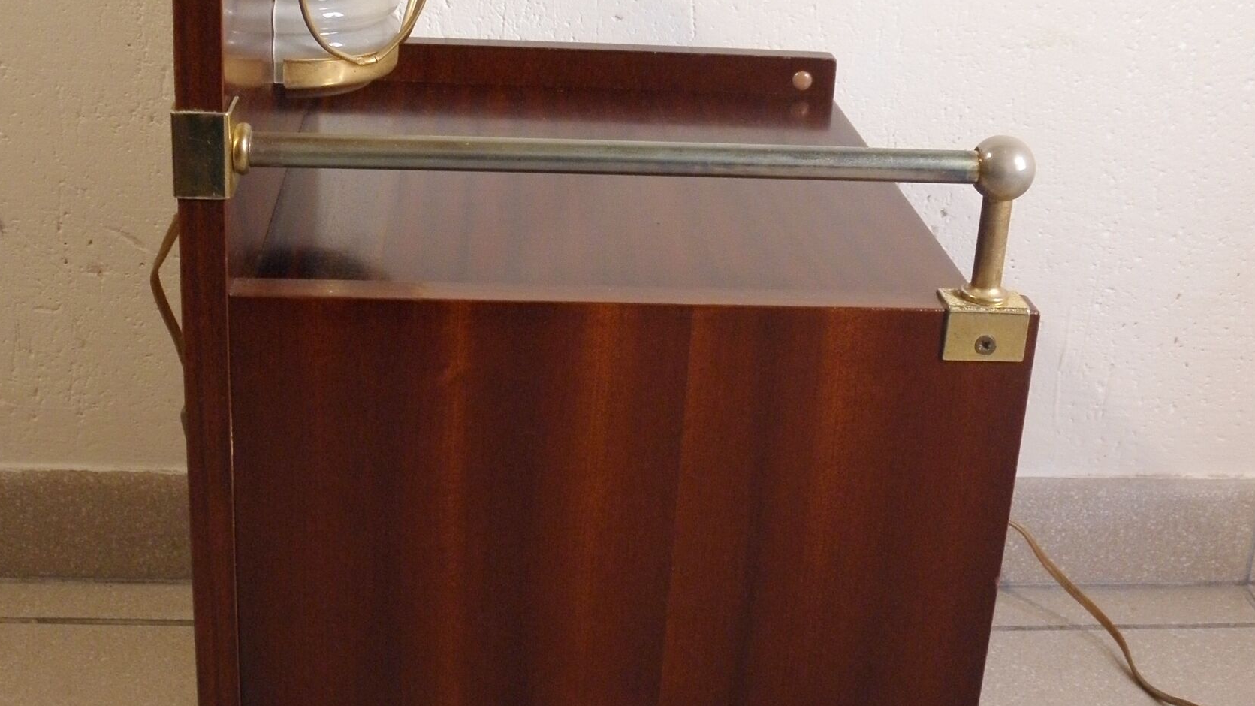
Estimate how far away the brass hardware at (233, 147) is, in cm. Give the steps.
Edges: (160, 239), (1008, 234)
True size ≈ 30.5 cm
Size in pixels = √((1008 - 160)² + (239 - 234)²) = 848 px
Focal length ≈ 1670 px
Depth = focal length · true size / size in pixels = 1670 · 30.5 / 848 = 60.1 cm
